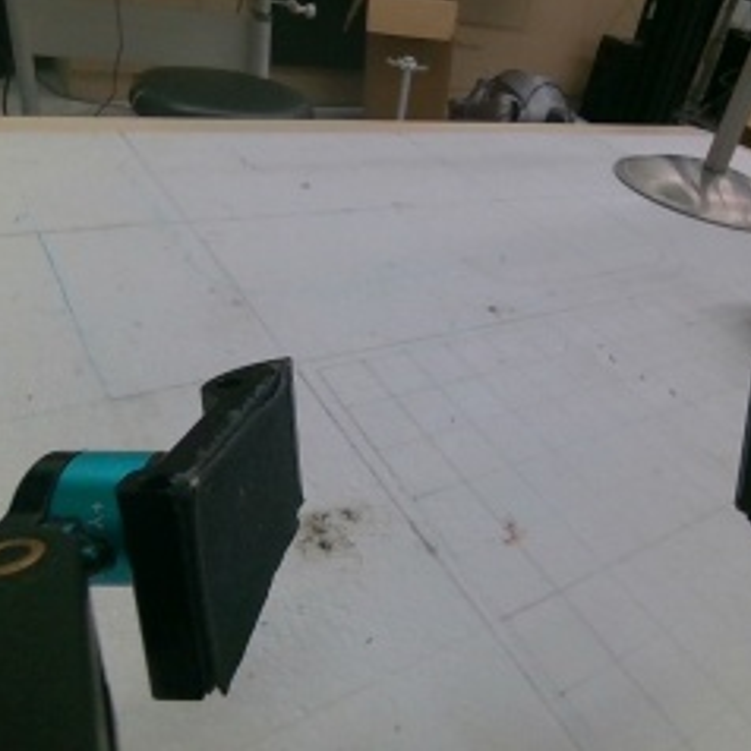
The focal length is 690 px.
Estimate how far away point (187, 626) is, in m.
0.071
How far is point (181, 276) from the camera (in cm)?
29.5
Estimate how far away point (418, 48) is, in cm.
216.0
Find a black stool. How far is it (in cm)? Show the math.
Location: (178, 93)
Opposite edges: (130, 93), (298, 93)
Span in pixels = 298 - 130 = 168 px
Actual span: about 29.4 cm
Distance from the camera = focal length * actual span / span in pixels = 690 * 29.4 / 168 = 120.8 cm
